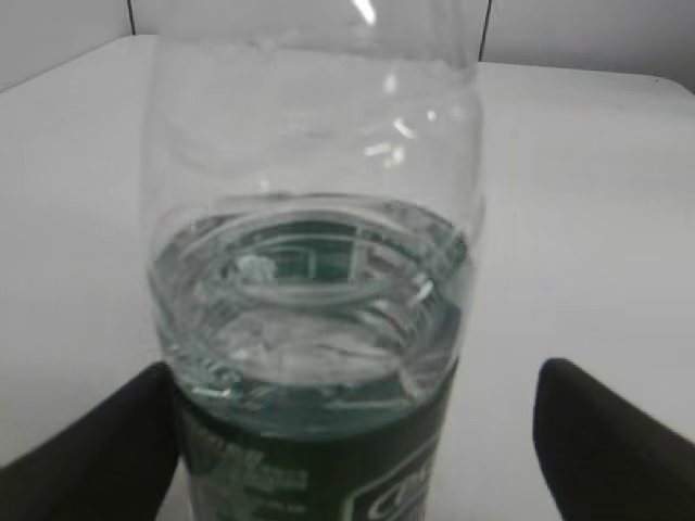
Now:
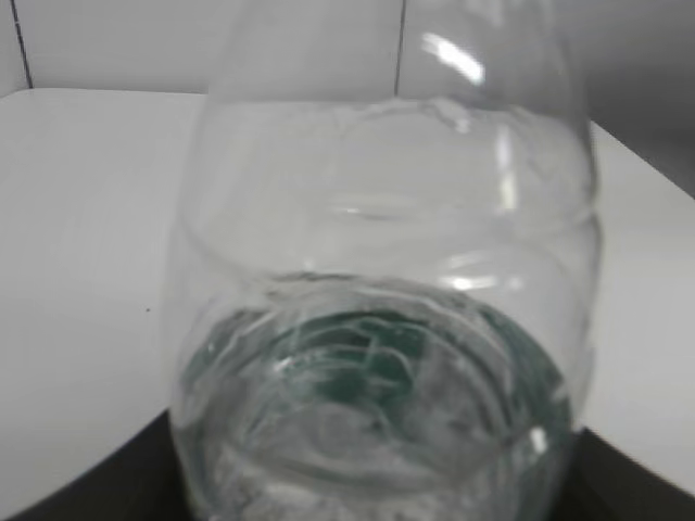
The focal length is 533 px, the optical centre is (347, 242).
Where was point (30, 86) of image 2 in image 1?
[133, 33]
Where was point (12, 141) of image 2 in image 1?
[122, 83]
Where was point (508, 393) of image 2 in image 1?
on the gripper
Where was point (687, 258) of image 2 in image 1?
out of view
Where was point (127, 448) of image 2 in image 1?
on the gripper
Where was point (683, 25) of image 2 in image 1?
out of view
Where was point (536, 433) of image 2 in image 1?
on the gripper
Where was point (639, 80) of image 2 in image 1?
out of view
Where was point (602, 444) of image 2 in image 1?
on the gripper
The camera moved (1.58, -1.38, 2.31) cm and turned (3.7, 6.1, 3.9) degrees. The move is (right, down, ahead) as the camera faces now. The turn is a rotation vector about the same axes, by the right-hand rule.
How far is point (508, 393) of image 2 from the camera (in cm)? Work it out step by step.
In image 1: it moves with the camera, so can't triangulate
Depth by eye ≈ 10.1 cm
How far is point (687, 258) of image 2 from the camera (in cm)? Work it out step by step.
In image 1: out of view, so can't triangulate
Depth by eye ≈ 31.5 cm
